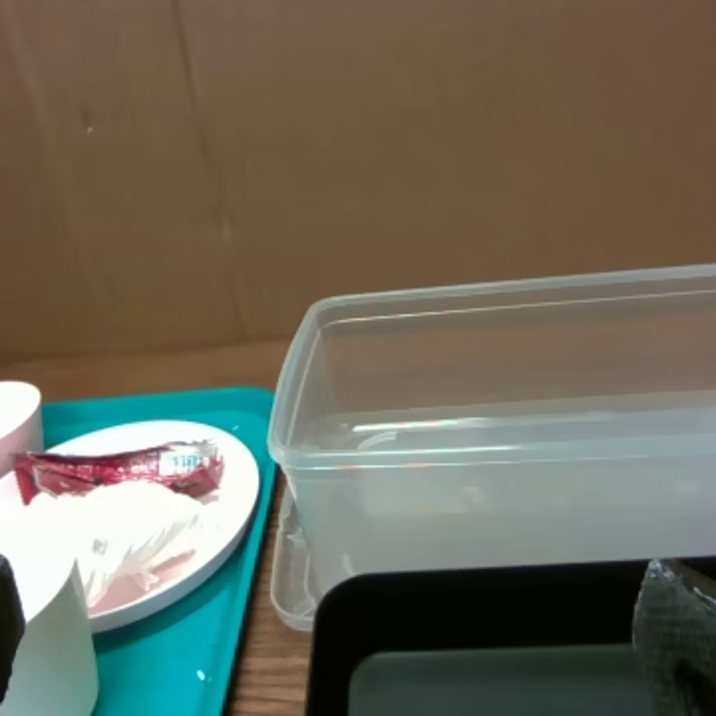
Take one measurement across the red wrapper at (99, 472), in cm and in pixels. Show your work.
Actual size ≈ 13.5 cm
Endpoints: (17, 477), (221, 467)
Size in the image = √((221 - 17)² + (477 - 467)²) = 204 px
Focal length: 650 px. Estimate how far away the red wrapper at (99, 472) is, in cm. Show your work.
Distance from the camera = focal length · actual size / size in the image = 650 · 13.5 / 204 = 43.0 cm
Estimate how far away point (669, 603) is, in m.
0.086
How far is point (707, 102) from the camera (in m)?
0.511
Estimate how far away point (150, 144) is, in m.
0.570
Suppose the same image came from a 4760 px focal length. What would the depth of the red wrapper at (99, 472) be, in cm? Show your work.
Distance from the camera = focal length · actual size / size in the image = 4760 · 13.5 / 204 = 315.0 cm
